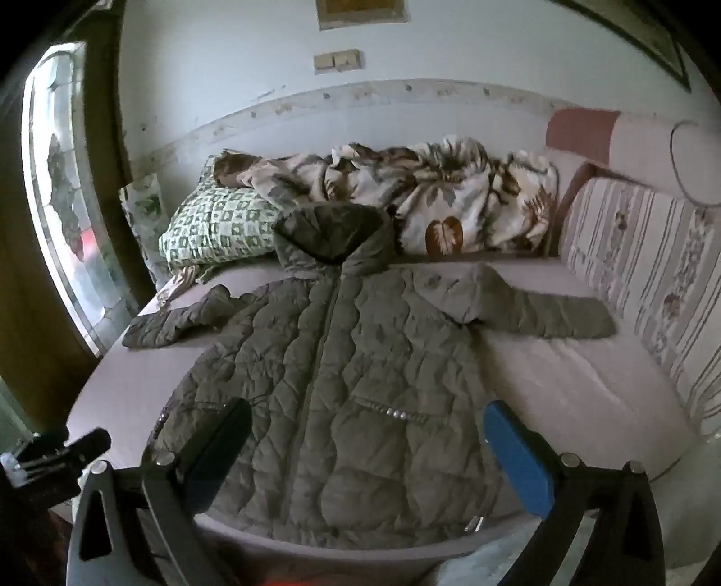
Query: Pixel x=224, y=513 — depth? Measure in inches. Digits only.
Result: 9.3
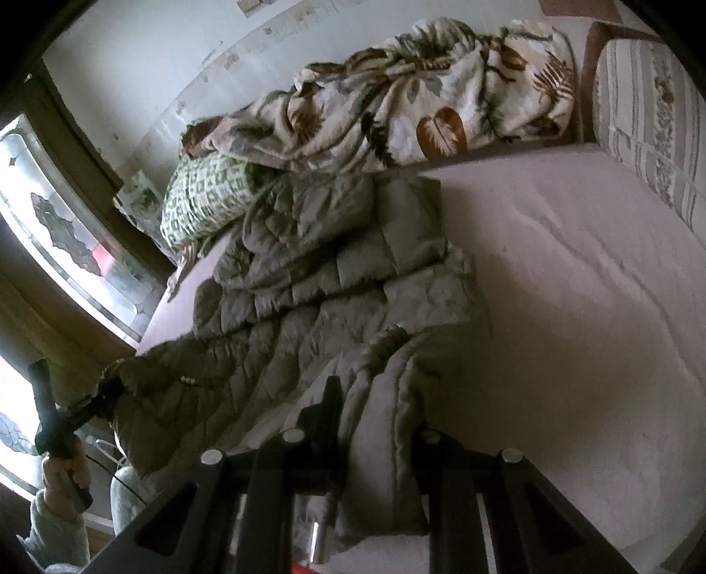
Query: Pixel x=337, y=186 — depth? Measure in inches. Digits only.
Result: 16.5
